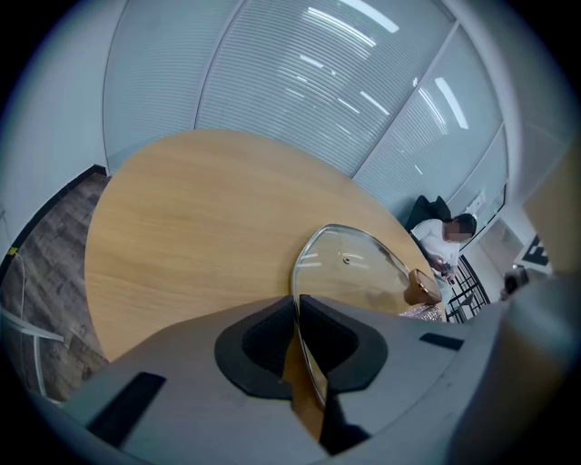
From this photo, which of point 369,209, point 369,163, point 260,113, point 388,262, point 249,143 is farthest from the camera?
point 369,163

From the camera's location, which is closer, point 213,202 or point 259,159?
point 213,202

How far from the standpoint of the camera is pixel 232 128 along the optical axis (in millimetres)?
628

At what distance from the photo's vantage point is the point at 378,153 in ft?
2.27

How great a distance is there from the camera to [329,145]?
0.70m

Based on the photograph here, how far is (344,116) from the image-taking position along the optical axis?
0.58m

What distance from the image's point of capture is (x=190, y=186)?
0.511ft

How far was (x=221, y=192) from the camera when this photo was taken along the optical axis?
0.18 m

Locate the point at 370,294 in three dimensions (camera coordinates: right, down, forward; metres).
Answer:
(0.108, 0.088, 0.165)

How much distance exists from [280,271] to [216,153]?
28.6 cm

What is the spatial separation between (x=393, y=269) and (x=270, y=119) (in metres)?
0.83

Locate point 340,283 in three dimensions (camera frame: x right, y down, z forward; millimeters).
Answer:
(60, 65, 158)

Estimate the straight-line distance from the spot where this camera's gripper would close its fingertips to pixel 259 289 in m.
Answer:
0.04

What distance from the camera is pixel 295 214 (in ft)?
0.72

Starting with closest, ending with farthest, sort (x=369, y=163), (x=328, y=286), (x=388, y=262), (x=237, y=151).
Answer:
(x=328, y=286), (x=388, y=262), (x=237, y=151), (x=369, y=163)

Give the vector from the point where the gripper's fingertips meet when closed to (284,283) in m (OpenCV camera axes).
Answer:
(-0.016, -0.002, 0.018)

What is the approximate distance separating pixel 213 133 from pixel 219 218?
0.38 meters

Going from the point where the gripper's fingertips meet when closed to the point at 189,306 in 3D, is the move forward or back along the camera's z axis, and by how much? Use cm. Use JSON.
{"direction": "back", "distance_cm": 3.2}

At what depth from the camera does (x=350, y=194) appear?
18.56 inches

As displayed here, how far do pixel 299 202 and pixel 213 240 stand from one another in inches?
6.67

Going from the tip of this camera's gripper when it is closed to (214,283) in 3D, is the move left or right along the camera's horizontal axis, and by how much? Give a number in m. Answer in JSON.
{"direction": "left", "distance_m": 0.071}

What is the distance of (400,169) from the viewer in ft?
2.42

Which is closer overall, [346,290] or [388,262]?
[346,290]

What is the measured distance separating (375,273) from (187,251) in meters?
0.26

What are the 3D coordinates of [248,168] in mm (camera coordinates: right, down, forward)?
(-91, -130, 260)

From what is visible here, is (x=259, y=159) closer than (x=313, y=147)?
Yes

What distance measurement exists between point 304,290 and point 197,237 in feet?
0.40
